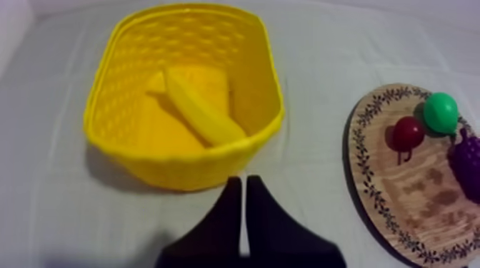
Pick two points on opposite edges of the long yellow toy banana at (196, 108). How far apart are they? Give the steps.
True size ≈ 3.4 cm
Opposite edges: (187, 119), (205, 100)
Size in pixels = √((205 − 187)² + (119 − 100)²) = 26 px
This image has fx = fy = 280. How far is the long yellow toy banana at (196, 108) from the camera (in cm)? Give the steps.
Depth = focal length × true size ÷ size in pixels = 280 × 3.4 ÷ 26 = 36.6 cm
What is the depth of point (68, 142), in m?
0.355
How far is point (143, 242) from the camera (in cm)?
29.0
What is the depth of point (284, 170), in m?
0.356
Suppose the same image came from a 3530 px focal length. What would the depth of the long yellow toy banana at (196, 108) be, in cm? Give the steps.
Depth = focal length × true size ÷ size in pixels = 3530 × 3.4 ÷ 26 = 461.6 cm
